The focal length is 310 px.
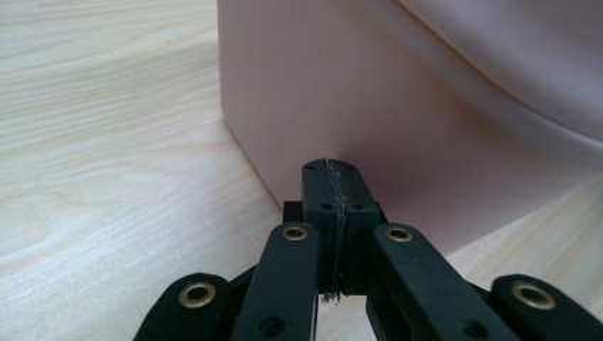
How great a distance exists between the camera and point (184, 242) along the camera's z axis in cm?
15.3

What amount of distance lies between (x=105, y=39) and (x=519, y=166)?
0.266m

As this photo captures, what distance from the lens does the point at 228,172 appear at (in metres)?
0.181

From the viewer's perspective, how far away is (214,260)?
0.151 metres

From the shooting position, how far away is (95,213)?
15.3cm

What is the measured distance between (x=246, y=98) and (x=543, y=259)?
0.670 feet

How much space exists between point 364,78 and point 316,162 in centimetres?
3.7

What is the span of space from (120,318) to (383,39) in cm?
14.6

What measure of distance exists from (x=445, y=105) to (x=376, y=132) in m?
0.022

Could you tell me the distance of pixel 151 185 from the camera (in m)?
0.167

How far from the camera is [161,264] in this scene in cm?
14.5

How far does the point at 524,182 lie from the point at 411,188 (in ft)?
0.085

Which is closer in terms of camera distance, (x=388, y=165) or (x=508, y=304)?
(x=508, y=304)

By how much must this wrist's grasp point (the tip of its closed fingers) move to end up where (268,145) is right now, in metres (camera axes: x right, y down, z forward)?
(-0.027, -0.015, 0.048)

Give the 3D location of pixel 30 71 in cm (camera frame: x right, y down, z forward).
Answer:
(-17.2, -6.3, 19.5)

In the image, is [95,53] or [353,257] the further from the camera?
[95,53]

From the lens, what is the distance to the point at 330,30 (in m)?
0.081

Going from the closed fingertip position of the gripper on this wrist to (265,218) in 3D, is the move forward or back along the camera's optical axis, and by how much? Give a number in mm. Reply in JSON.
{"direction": "forward", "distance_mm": 58}

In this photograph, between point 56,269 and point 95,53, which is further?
point 95,53

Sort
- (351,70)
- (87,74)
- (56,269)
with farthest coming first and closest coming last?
(87,74) > (56,269) > (351,70)

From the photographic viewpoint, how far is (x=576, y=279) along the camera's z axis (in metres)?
0.187

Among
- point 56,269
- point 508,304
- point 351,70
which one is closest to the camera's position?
point 508,304

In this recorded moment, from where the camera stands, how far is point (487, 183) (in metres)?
0.070

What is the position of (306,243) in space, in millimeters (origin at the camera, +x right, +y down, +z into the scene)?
(1, 17, 70)

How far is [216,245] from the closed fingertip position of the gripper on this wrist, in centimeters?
7.7

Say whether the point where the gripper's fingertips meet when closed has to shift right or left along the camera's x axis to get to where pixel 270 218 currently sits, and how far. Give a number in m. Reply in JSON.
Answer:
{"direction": "left", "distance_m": 0.027}

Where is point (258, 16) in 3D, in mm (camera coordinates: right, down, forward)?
(-15, -53, 105)
